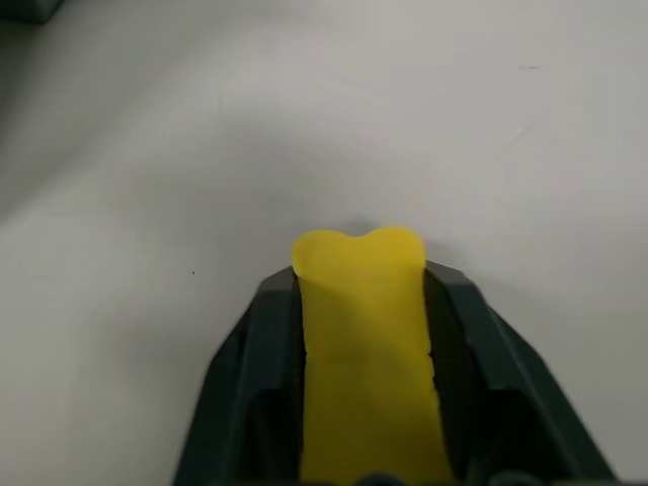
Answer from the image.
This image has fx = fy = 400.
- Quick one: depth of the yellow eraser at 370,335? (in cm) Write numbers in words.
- eight centimetres
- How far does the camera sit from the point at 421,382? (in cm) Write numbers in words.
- eight centimetres
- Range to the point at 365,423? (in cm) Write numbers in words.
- eight centimetres
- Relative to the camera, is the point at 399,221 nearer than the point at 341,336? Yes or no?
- no
